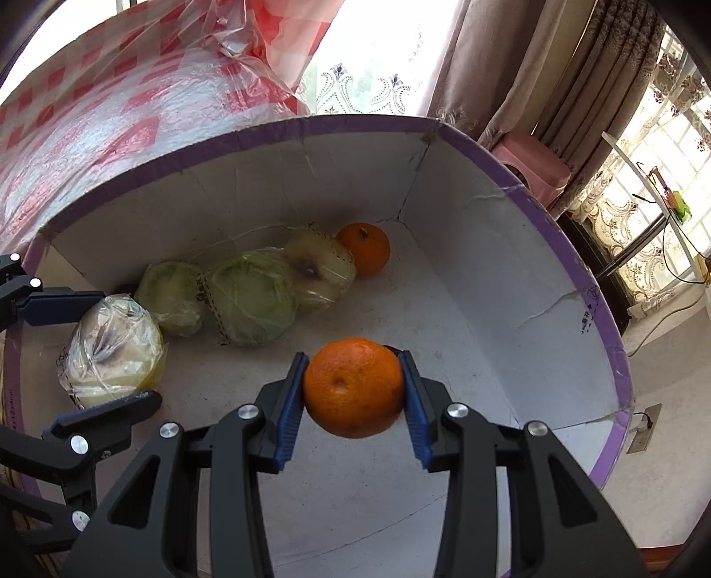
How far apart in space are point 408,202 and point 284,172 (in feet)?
0.404

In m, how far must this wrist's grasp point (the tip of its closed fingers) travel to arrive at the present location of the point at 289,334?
0.084

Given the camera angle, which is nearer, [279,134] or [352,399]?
[352,399]

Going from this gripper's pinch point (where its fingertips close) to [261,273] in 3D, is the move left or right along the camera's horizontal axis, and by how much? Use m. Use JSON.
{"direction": "left", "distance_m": 0.058}

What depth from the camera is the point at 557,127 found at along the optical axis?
81.8 cm

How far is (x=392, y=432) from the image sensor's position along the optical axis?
0.174 metres

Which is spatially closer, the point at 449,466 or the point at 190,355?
the point at 449,466

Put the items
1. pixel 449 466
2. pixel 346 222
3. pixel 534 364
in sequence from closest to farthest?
pixel 449 466
pixel 534 364
pixel 346 222

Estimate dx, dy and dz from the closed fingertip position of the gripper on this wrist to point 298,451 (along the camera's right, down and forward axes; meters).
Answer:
(-0.038, 0.070, 0.030)

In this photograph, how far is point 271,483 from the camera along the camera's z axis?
14.5cm

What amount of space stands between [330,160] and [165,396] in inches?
8.25

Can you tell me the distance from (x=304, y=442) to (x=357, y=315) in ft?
0.337

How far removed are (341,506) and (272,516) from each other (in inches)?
1.91

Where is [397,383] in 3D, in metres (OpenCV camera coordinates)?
(0.016, 0.033, 0.096)

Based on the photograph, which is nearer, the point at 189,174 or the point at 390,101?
the point at 189,174

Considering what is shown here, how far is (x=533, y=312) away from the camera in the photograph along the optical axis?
0.537ft

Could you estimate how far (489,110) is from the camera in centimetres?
68.6

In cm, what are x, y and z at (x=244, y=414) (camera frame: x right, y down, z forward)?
(-3.4, 3.7, 7.4)

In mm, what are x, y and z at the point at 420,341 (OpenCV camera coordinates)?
(52, 38, 209)

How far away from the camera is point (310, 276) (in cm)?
18.8

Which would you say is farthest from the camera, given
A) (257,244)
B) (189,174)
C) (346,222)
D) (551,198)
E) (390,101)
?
(390,101)

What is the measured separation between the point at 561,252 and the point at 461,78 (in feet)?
2.784

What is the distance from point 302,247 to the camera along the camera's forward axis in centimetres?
18.9

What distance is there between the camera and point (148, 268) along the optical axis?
0.165m

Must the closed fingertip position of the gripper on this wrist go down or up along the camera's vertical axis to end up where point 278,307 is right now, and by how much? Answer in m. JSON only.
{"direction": "up", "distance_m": 0.028}

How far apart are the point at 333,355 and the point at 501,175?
0.157 m

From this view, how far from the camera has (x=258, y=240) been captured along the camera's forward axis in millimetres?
212
